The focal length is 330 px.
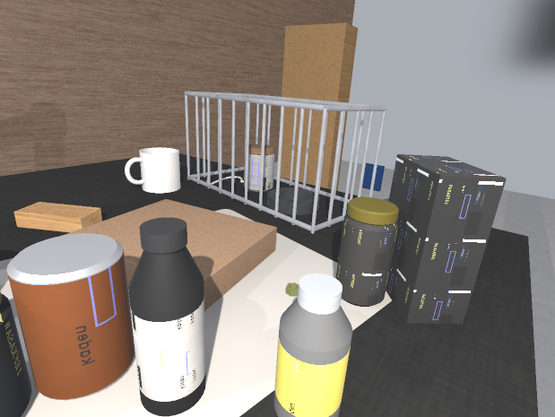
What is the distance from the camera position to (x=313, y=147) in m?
2.91

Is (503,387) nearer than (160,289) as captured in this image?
No

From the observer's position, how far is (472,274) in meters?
0.34

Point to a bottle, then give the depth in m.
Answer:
(168, 319), 0.219 m

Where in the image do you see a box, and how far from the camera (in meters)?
(439, 235), 0.326 meters

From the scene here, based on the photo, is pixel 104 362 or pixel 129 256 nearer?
pixel 104 362

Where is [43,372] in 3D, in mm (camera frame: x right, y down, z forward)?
(-171, 120, 243)

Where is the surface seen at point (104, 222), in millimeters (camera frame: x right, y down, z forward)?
(-246, 20, 471)

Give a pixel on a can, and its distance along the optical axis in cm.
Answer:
(73, 313), 22.9 cm

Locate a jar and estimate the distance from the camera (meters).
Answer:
[367,250], 0.356 meters

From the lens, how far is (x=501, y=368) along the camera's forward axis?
12.20 inches

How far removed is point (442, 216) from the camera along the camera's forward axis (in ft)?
1.05

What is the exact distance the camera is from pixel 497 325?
0.37 m

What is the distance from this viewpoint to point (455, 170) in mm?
326

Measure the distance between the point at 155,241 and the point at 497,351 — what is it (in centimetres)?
34.4

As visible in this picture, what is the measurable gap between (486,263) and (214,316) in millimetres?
420

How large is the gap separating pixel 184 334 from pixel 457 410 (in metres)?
0.23

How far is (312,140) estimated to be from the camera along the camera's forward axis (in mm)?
2900

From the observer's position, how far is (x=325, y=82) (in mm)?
2698

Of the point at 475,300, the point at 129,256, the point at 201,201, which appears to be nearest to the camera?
the point at 129,256

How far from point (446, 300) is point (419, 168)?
14.6 cm
